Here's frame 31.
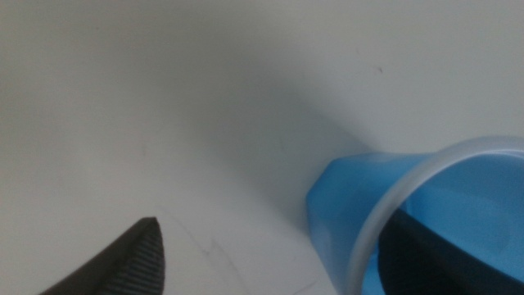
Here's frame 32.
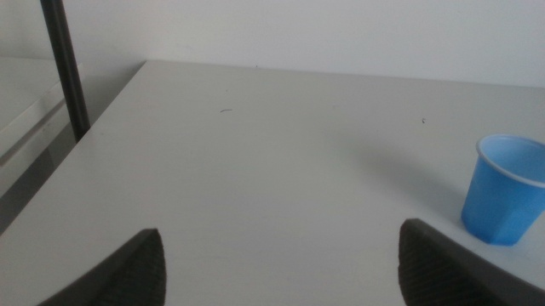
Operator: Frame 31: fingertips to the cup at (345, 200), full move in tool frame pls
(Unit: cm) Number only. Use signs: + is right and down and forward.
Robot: 2.9, 0.0, 2.8
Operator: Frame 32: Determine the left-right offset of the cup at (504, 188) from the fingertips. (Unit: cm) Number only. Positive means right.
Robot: 17.3
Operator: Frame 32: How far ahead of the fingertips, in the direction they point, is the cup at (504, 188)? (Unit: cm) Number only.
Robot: 16.5
